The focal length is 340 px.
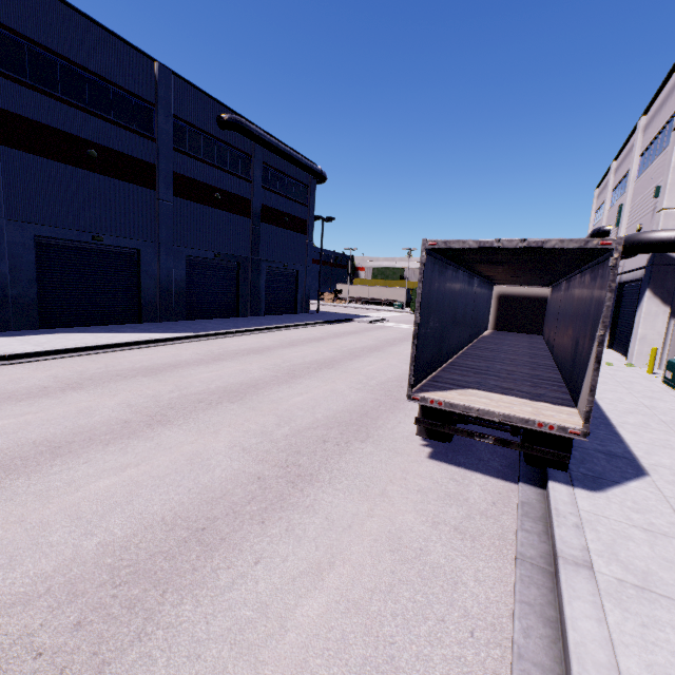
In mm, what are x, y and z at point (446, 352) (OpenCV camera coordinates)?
(2906, 407, 8984)

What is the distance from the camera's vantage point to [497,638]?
10.4 ft

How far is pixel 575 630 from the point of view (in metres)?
2.99

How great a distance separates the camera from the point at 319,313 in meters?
36.2

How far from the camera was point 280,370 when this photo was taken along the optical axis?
1241 cm

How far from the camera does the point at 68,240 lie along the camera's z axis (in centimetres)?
1709

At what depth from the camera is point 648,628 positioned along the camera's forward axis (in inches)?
121

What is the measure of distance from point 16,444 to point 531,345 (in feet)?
51.8

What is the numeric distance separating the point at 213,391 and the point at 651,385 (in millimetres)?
15743

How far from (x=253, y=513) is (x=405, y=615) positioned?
90.0 inches

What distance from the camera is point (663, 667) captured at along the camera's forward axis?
2.75 m

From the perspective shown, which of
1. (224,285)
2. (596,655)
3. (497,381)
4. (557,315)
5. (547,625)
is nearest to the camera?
(596,655)

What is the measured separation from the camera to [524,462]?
6.48 meters

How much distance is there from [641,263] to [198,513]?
2354 centimetres

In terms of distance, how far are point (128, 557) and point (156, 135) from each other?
903 inches

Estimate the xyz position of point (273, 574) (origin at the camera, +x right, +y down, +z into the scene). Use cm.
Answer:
(-70, 260, 370)

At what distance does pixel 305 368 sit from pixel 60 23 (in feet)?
63.9

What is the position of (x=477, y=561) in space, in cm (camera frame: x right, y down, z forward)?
(168, 270, 407)

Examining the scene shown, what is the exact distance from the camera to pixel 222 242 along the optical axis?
82.0 ft

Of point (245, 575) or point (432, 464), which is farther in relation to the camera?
point (432, 464)

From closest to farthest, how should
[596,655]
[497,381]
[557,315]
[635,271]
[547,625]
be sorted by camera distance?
[596,655], [547,625], [497,381], [557,315], [635,271]

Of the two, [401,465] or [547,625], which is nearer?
[547,625]

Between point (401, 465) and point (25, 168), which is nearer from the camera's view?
point (401, 465)
